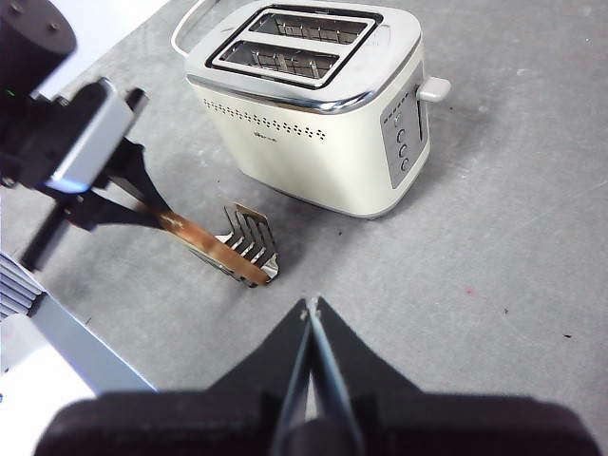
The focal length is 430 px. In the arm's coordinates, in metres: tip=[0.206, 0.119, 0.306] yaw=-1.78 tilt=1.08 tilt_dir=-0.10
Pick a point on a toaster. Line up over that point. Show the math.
Toaster: pixel (315, 90)
Going straight down, the gripper lands: below the image
Gap right in the image ≈ -0.018 m
Gap up in the image ≈ 0.278 m
Image right, in the arm's axes = (cos(yaw), sin(yaw)) = (cos(-1.78), sin(-1.78)) = (-0.208, -0.978)
Image up, in the arm's axes = (-sin(yaw), cos(yaw)) = (0.978, -0.208)
Move = gap right × image right + gap up × image up = -0.018 × (-0.208, -0.978) + 0.278 × (0.978, -0.208) = (0.276, -0.040) m
New position = tip + move = (0.206, 0.119) + (0.276, -0.040) = (0.482, 0.079) m
Distance to move = √(0.276² + (-0.040)²) = 0.279 m
Already lined up (within 0.02 m)? 0.279 ≥ 0.02, so no
